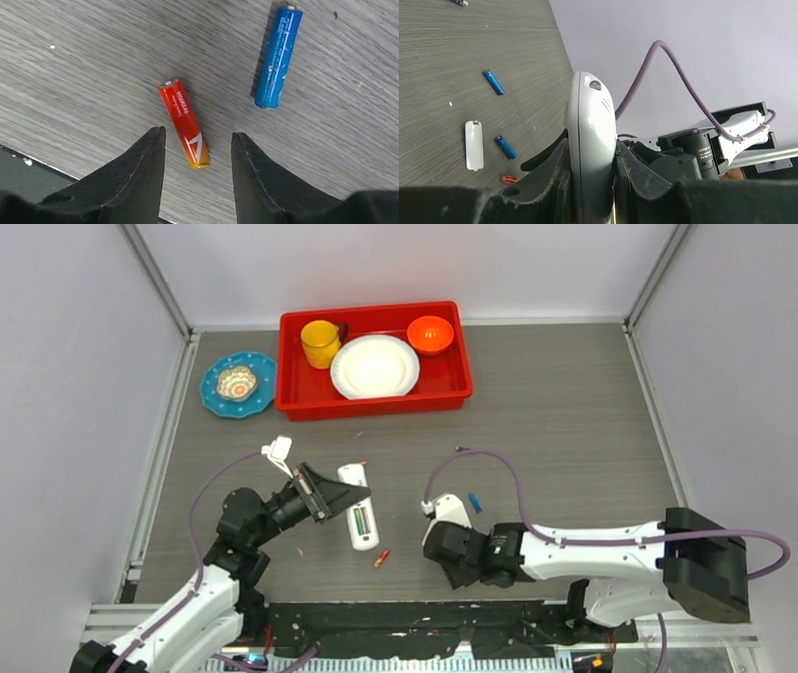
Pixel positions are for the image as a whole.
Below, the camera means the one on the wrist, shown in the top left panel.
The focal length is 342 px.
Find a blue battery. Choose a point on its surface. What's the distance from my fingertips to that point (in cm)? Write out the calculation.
Where the fingertips would meet: at (197, 138), depth ≈ 14.9 cm
Blue battery: at (277, 56), depth ≈ 13.8 cm
Forward = object depth − fingertip depth = 13.8 − 14.9 = -1.1 cm
Right of the fingertips ≈ 3.3 cm
Down from the fingertips ≈ -3.5 cm
Total distance = √(forward² + right² + down²) = √((-1.1)² + 3.3² + (-3.5)²) = 4.9 cm
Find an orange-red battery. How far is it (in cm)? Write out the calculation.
Location: (184, 124)
Edge pixels: (168, 80), (202, 168)
Size in the image = √((202 − 168)² + (168 − 80)²) = 94 px
Real size ≈ 4.3 cm
Distance = focal length × real size ÷ size in the image = 342 × 4.3 ÷ 94 = 15.6 cm
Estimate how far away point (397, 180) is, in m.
0.172
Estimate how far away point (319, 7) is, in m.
0.139
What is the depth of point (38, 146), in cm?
16.3
